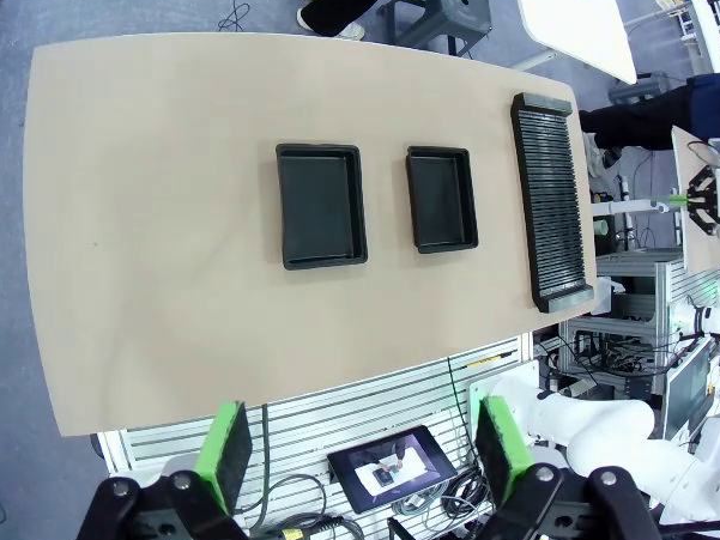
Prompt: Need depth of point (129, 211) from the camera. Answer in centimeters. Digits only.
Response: 55.3

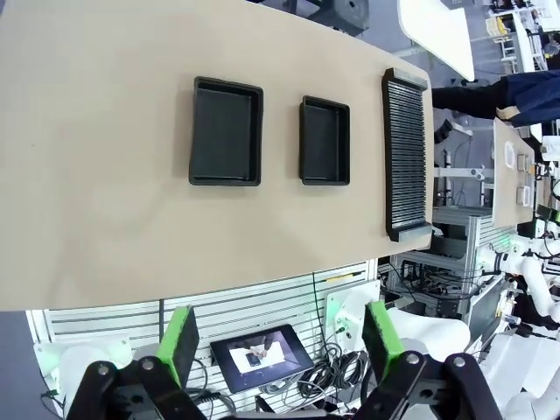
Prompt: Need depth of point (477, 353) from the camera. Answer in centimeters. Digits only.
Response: 174.1

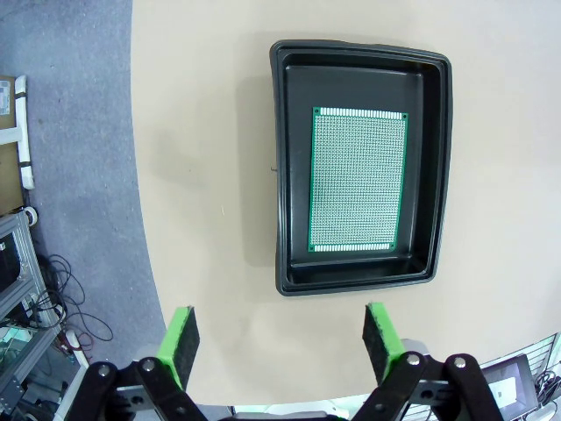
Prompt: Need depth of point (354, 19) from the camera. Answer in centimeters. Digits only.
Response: 21.2

